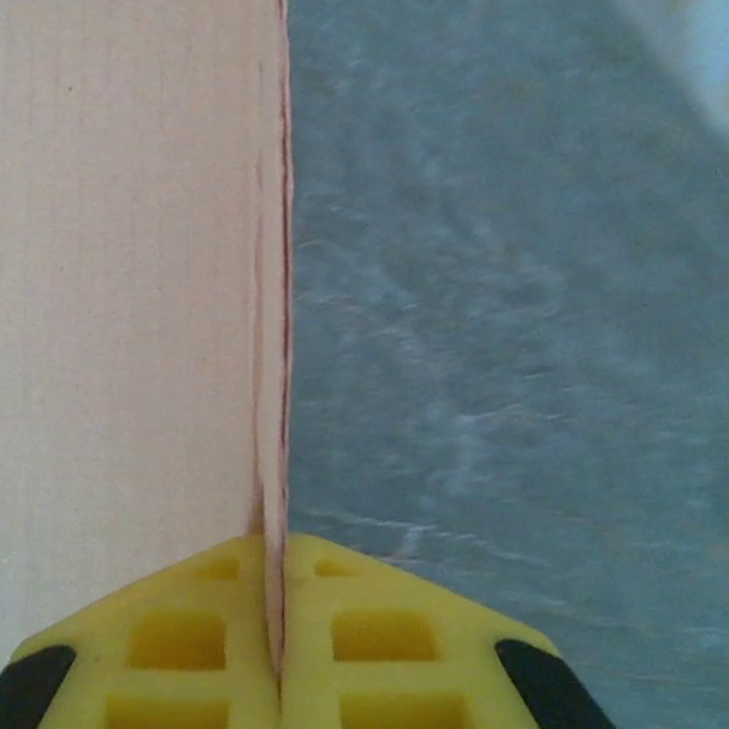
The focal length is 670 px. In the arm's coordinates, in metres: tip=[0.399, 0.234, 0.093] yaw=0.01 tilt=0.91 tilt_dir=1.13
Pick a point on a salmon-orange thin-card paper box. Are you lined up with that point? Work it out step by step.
Salmon-orange thin-card paper box: pixel (5, 156)
Going straight down, the gripper lands at: (155, 559)
Error right in the image ≈ -0.039 m
Error up in the image ≈ 0.083 m
Image right, in the arm's axes = (cos(yaw), sin(yaw)) = (cos(0.01), sin(0.01)) = (1.000, 0.010)
Image up, in the arm's axes = (-sin(yaw), cos(yaw)) = (-0.010, 1.000)
Move = error right · image right + error up · image up = -0.039 · (1.000, 0.010) + 0.083 · (-0.010, 1.000) = (-0.040, 0.083) m
New position = tip + move = (0.399, 0.234) + (-0.040, 0.083) = (0.359, 0.317) m
Length of the move = √((-0.040)² + 0.083²) = 0.092 m
Lined up (within 0.02 m)? 0.092 ≥ 0.02, so no
